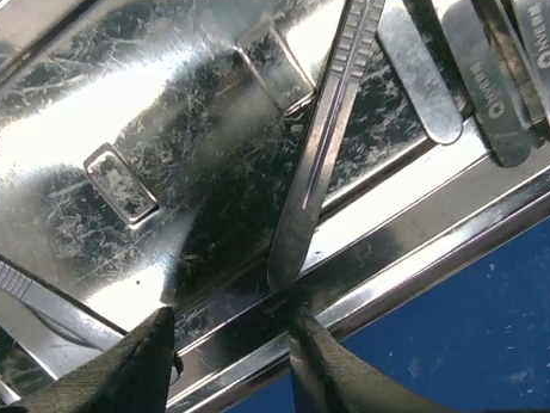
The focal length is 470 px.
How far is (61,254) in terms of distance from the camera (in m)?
0.152

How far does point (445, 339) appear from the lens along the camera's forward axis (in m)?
0.166

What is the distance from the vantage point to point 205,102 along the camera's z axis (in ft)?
0.459

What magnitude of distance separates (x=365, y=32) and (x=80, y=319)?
13.0 cm

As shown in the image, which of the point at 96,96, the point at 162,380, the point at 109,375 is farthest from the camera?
the point at 96,96

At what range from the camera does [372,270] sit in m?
0.157

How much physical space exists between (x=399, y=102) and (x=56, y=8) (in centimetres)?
10.2

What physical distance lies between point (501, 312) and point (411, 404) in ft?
0.354

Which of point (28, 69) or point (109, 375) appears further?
point (28, 69)

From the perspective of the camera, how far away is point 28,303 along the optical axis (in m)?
0.154

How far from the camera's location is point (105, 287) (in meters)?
0.155

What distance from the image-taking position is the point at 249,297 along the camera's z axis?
6.24 inches

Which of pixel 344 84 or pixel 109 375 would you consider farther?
pixel 344 84

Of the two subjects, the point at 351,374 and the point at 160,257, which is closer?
the point at 351,374

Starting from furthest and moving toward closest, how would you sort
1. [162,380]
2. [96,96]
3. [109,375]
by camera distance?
[96,96]
[162,380]
[109,375]

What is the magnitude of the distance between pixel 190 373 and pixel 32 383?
0.195 feet

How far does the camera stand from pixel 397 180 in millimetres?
149

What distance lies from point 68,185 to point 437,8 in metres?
0.120

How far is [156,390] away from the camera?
0.110 meters

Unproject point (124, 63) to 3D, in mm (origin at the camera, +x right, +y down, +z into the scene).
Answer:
(-44, -41, 136)

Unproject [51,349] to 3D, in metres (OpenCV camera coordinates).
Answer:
(-0.080, 0.051, 0.161)

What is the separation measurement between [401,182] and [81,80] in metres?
0.102

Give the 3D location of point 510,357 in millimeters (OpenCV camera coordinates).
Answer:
(86, 55, 169)
